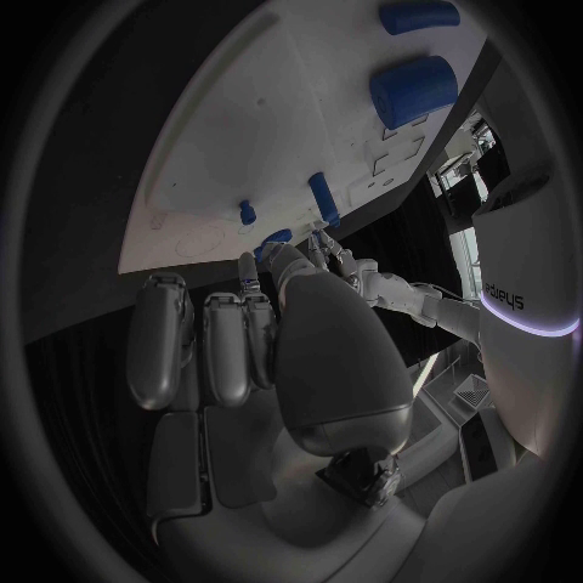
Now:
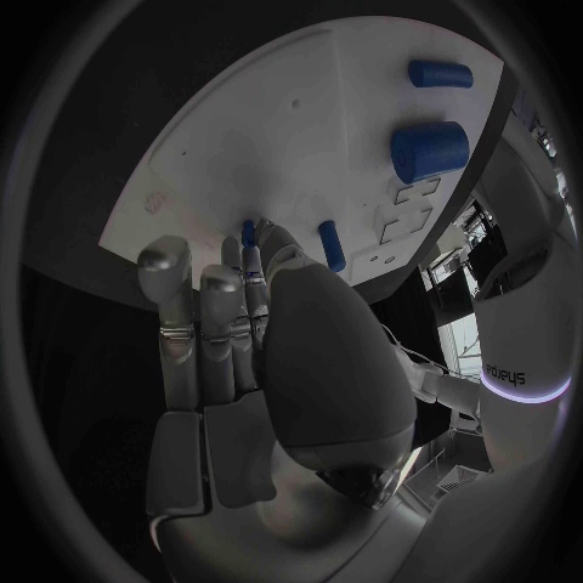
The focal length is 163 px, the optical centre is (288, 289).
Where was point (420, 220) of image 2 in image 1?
[413, 148]
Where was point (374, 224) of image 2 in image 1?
[365, 156]
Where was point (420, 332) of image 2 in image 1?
[431, 240]
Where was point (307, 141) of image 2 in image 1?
[281, 124]
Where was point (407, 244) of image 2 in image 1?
[404, 165]
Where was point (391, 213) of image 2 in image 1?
[380, 148]
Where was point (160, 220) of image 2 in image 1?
[167, 230]
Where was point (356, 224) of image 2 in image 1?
[346, 162]
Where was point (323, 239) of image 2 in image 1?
[314, 192]
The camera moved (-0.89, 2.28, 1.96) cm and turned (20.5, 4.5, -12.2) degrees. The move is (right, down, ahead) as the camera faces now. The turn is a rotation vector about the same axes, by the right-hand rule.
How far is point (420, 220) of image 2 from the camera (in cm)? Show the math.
Same point in image 1: (413, 148)
Lens distortion: too large to triangulate
Estimated depth ≈ 15.3 cm
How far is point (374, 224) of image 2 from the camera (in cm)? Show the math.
Same point in image 1: (365, 156)
Lens distortion: too large to triangulate
Estimated depth ≈ 17.8 cm
